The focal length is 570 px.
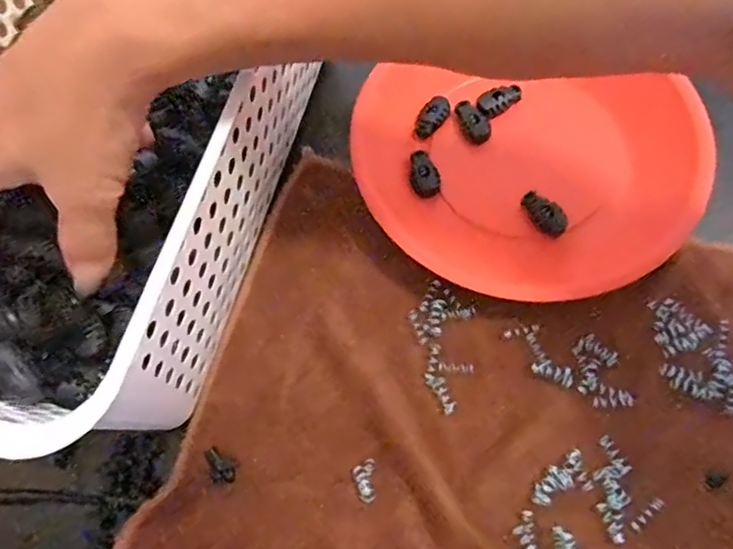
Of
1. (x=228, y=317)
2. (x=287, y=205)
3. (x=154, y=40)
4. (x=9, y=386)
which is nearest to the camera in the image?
(x=154, y=40)

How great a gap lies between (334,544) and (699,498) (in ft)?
0.556

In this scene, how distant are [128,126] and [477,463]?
21.5cm

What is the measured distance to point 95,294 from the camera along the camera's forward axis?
0.916 feet

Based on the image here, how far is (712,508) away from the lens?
0.864ft

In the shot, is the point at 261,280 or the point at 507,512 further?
the point at 261,280

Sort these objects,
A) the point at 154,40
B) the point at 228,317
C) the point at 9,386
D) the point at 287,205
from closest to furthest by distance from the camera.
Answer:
the point at 154,40, the point at 9,386, the point at 228,317, the point at 287,205

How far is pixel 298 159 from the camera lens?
1.153ft

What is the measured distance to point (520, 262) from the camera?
12.00 inches

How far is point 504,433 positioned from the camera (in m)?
0.284

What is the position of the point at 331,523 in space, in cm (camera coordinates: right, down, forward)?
(-1.6, 11.4, 27.1)

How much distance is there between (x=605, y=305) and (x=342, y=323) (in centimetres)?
13.9

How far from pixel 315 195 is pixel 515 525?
206 mm

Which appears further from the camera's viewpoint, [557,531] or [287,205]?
[287,205]

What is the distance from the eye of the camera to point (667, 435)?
0.275 metres

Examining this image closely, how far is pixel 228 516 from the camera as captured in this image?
0.273 m

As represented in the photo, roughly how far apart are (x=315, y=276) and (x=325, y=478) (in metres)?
0.107

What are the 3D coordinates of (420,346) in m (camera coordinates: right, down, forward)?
(0.028, 0.038, 0.303)

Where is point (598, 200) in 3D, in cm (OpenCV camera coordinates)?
(13.3, -4.2, 32.2)

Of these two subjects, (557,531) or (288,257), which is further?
(288,257)

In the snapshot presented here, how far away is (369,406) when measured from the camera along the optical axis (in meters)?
0.295

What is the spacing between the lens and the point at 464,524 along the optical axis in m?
0.270

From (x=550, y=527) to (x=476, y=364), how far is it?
81mm
